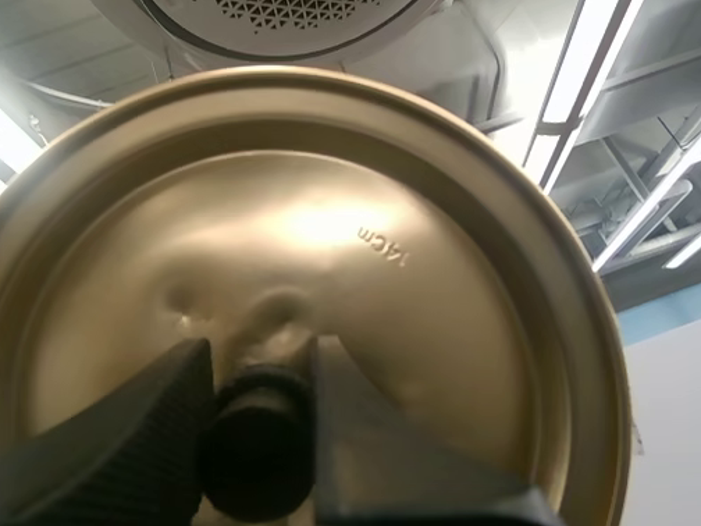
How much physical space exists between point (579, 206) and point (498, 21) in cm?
254.3

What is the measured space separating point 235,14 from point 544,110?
1462mm

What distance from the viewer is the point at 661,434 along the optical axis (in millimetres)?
507

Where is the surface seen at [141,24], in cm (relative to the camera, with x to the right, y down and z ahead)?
(-39.6, -45.2, 98.1)

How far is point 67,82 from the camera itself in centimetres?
215.2

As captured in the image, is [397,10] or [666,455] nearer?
[666,455]

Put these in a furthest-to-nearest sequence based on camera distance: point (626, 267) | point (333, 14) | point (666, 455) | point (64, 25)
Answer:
point (626, 267), point (64, 25), point (333, 14), point (666, 455)

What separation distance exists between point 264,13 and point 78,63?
1411 millimetres

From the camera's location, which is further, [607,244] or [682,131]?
[607,244]

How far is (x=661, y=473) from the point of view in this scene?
496 mm

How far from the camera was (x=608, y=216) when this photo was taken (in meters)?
4.359

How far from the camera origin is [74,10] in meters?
1.895

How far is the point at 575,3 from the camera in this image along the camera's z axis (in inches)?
82.06

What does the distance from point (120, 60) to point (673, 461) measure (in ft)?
7.564

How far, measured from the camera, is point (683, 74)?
245.5 centimetres

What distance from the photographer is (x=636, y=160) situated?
12.814ft

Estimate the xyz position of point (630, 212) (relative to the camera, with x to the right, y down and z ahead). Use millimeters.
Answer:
(1964, -360, 3857)

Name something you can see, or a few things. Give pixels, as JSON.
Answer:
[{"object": "lid", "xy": [330, 226]}]
